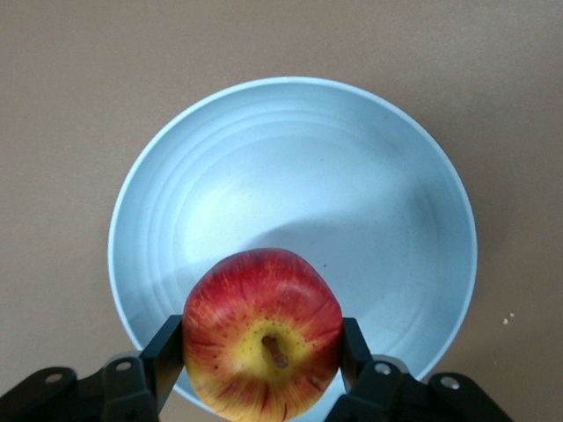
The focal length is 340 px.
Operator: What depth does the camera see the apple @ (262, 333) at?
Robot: 131mm
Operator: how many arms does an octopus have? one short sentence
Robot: An octopus has eight arms.
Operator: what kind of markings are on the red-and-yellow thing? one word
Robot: streaks
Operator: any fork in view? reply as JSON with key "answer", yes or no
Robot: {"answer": "no"}
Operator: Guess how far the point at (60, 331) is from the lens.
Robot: 221mm
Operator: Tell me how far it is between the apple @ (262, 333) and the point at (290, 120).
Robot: 112mm
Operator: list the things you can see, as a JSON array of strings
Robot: ["apple", "light blue plate", "black gripper fingers", "brown surface", "small pale crumbs"]
